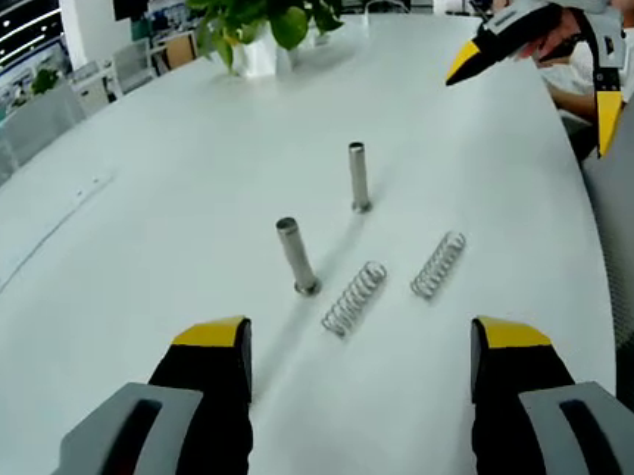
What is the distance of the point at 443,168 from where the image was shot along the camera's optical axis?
274 mm

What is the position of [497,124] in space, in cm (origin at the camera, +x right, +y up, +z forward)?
(22.5, 13.6, 32.2)

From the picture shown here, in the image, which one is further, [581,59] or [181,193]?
[581,59]

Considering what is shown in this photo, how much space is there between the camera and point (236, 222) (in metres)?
0.267

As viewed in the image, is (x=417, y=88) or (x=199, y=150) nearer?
(x=199, y=150)

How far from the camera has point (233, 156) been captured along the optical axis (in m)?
0.358

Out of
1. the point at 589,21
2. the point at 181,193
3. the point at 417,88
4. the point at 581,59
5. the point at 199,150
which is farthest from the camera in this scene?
the point at 581,59

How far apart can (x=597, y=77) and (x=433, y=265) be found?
184 mm

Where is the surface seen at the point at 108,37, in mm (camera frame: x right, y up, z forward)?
(-2923, 2445, 2811)

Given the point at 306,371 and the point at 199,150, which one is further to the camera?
the point at 199,150

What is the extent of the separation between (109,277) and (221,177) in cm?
16.3

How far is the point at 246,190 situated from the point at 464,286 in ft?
0.708

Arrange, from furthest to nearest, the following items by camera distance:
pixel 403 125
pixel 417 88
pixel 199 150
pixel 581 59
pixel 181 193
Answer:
pixel 581 59 → pixel 417 88 → pixel 199 150 → pixel 403 125 → pixel 181 193

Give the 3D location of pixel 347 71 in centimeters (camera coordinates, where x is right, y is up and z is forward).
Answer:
(5.6, 32.6, 55.1)

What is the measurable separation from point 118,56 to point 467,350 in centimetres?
321.4

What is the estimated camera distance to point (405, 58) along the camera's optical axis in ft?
1.927

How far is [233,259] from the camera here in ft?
0.776

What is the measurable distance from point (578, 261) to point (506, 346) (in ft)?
0.513

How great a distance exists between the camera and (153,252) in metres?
0.256

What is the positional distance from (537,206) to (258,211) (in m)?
0.245

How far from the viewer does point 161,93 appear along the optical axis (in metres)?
0.715

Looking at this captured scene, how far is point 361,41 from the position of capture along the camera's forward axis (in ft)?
2.554

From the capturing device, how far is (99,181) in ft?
1.260
